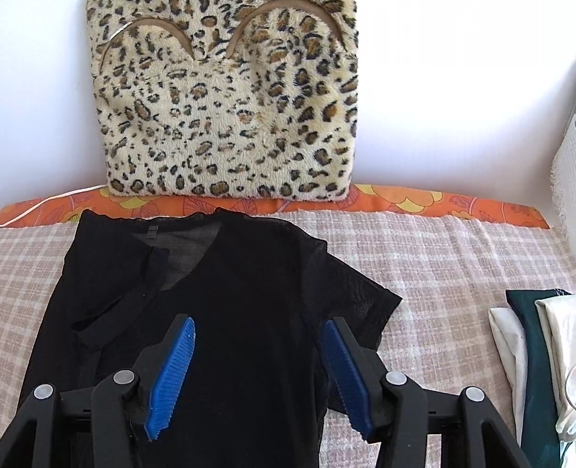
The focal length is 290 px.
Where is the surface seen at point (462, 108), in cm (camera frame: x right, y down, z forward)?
(29.7, -21.2, 38.5)

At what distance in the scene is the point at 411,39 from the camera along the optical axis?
0.32 m

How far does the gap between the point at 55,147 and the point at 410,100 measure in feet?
2.09

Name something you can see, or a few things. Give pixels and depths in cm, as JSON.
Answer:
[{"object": "leopard cushion", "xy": [224, 77], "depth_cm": 31.6}, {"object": "checked blanket", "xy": [418, 258], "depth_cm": 32.6}]

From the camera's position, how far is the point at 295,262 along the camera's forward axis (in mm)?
299

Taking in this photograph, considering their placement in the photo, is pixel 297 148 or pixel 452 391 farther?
pixel 297 148

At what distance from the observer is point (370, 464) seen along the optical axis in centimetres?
17.2

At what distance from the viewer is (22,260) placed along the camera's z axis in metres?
0.29

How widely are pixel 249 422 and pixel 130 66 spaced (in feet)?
1.42

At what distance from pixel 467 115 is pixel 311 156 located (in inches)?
11.89

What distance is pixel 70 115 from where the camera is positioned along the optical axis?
1.196 feet

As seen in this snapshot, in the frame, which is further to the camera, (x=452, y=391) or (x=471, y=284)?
(x=471, y=284)

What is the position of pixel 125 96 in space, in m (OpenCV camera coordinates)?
(-0.214, -0.192, 0.312)

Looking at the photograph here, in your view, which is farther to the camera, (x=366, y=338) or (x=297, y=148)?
(x=297, y=148)

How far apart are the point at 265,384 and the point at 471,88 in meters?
0.51

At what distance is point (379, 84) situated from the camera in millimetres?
371

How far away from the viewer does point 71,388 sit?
0.18 meters

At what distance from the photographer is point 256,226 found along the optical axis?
1.110ft
